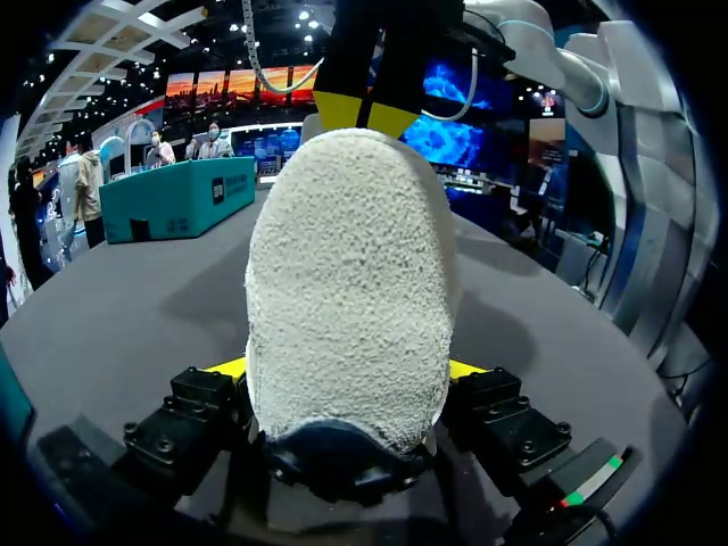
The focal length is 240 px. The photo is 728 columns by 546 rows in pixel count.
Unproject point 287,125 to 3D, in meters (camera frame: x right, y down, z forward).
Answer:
(-1.415, -3.011, 4.142)

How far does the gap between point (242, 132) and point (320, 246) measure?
5355 mm

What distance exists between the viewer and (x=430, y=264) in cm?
5.6

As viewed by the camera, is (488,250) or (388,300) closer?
(388,300)

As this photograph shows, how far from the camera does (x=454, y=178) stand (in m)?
2.39

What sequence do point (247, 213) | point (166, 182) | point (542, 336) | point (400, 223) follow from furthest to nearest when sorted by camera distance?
point (247, 213) > point (166, 182) > point (542, 336) > point (400, 223)

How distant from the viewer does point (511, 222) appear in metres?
3.17

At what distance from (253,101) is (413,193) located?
18.063 ft

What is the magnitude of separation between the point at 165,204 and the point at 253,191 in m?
0.35

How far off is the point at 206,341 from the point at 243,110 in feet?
17.78

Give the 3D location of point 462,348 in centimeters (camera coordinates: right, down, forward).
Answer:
(8.1, 5.8, 16.6)

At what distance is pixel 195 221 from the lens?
355 millimetres

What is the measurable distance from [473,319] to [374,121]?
18.5cm

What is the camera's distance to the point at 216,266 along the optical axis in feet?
0.88

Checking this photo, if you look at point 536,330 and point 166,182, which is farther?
point 166,182

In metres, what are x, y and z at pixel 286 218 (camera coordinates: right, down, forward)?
(-0.016, -0.012, 0.053)

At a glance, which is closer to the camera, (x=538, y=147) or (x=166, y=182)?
(x=166, y=182)

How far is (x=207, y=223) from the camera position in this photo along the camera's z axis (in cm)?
39.9

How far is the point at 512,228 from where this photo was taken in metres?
3.12

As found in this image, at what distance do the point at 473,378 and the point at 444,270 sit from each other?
4.1 centimetres

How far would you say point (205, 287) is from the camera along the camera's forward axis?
22.3cm

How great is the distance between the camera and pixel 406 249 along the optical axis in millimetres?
53

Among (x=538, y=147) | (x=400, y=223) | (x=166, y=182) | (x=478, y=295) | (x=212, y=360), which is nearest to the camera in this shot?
(x=400, y=223)
